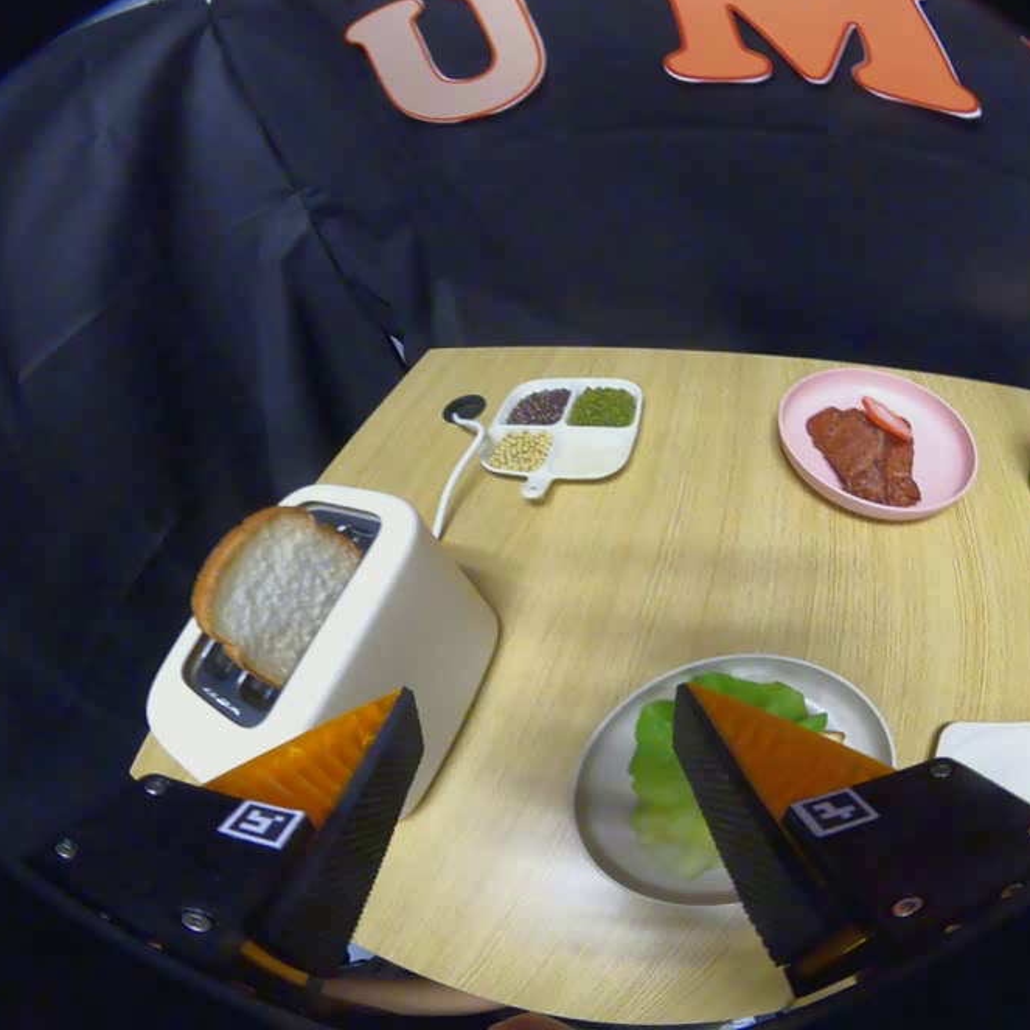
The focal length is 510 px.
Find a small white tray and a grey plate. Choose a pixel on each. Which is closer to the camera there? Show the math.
Small white tray: at (588, 449), depth ~ 51.0 cm
Grey plate: at (601, 791), depth ~ 26.9 cm
Depths: 26.9 < 51.0
Closer: grey plate
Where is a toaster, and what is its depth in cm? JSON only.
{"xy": [409, 628], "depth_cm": 26.7}
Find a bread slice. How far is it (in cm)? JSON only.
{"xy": [277, 569], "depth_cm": 22.9}
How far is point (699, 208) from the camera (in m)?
0.535
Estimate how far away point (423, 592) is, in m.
0.279
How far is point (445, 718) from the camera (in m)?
0.309
